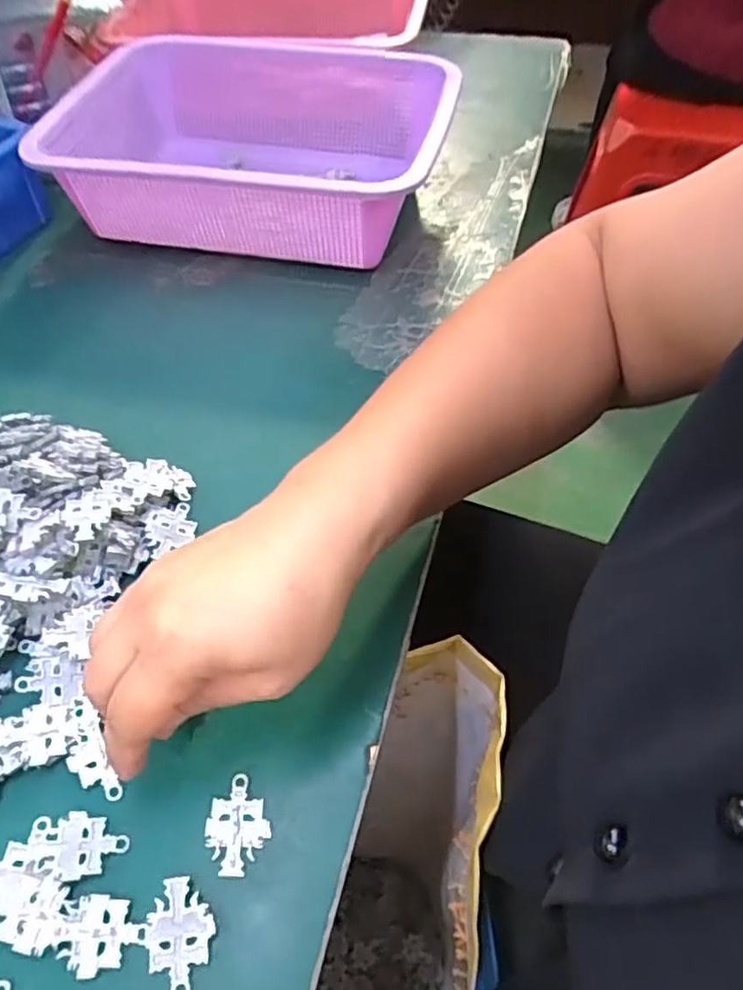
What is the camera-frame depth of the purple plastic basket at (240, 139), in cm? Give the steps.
Edges: (31, 128), (429, 175)
Physical span across the line of sight: about 32.3 cm
Span in pixels = sqrt((429 - 31)^2 + (175 - 128)^2) = 401 px
Focal length: about 650 px
Depth = focal length * physical span / span in pixels = 650 * 32.3 / 401 = 52.4 cm
